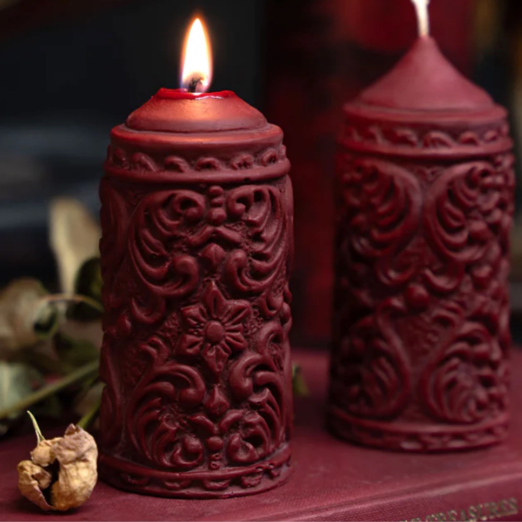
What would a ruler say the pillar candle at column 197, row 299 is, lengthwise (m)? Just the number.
0.127
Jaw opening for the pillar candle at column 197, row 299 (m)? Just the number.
0.052
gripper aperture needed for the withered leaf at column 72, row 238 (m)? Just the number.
0.017
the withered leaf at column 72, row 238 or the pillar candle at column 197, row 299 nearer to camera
pillar candle
